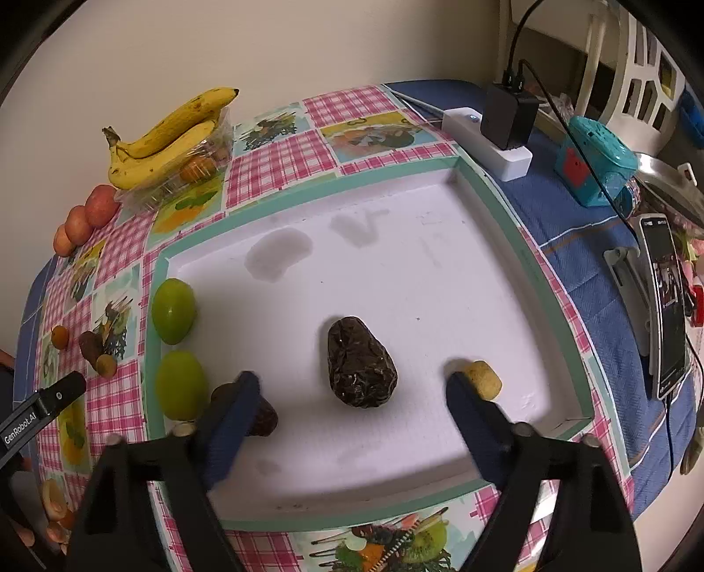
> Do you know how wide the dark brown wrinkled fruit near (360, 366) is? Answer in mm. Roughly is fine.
35 mm
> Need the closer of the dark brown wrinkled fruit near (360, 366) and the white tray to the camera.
the dark brown wrinkled fruit
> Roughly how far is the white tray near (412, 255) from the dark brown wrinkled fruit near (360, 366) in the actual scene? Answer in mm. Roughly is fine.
99 mm
